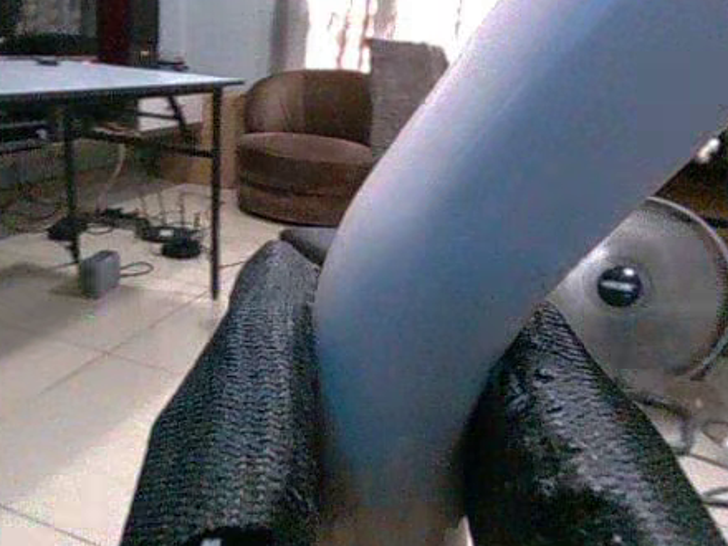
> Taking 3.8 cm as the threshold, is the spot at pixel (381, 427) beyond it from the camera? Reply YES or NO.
YES
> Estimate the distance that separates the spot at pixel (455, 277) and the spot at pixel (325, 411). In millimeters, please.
21 mm
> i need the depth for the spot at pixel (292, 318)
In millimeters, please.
77 mm
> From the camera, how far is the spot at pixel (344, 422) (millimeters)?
74 mm
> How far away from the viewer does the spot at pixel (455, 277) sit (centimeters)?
6.5 cm
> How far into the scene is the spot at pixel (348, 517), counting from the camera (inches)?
3.1 in
